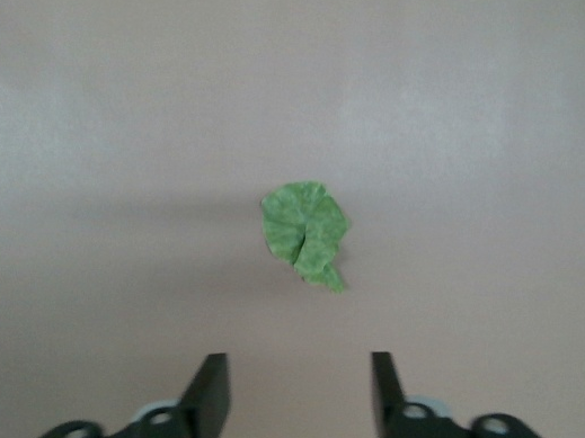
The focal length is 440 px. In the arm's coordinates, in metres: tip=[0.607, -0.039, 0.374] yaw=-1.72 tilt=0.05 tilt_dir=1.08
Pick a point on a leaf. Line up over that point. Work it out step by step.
Leaf: at (304, 221)
Going straight down, the gripper lands at: (331, 230)
Error right in the picture ≈ -0.033 m
Error up in the picture ≈ 0.011 m
Picture right, in the arm's axes = (cos(yaw), sin(yaw)) = (cos(-1.72), sin(-1.72)) = (-0.149, -0.989)
Picture up, in the arm's axes = (-sin(yaw), cos(yaw)) = (0.989, -0.149)
Move = error right · picture right + error up · picture up = -0.033 · (-0.149, -0.989) + 0.011 · (0.989, -0.149) = (0.016, 0.031) m
Target = tip + move = (0.607, -0.039) + (0.016, 0.031) = (0.623, -0.008) m
Length of the move = √(0.016² + 0.031²) = 0.035 m
Lined up already (within 0.02 m)? 0.035 ≥ 0.02, so no
